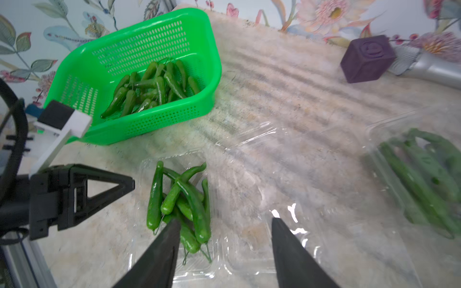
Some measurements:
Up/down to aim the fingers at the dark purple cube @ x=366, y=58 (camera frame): up
